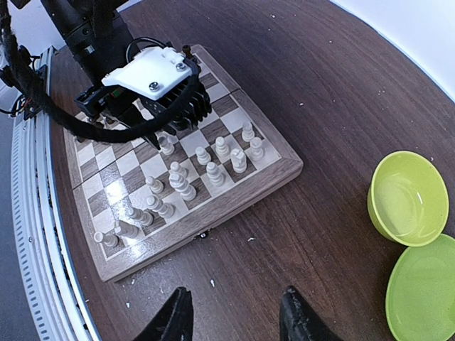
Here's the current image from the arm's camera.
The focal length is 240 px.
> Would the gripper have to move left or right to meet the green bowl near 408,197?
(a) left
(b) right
(b)
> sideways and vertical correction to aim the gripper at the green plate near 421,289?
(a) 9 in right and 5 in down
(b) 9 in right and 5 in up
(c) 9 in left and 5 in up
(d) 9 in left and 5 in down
(a)
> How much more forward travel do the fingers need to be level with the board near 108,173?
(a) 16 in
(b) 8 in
(b)
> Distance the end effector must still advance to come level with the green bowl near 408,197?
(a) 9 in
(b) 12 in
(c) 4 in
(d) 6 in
(d)
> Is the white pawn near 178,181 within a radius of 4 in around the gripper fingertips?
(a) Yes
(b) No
(b)
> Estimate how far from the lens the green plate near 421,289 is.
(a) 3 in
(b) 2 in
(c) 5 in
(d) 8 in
(d)
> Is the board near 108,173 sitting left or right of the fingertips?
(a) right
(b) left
(b)
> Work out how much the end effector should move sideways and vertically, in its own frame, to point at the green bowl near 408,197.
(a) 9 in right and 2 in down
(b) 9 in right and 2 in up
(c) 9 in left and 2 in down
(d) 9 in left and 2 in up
(a)
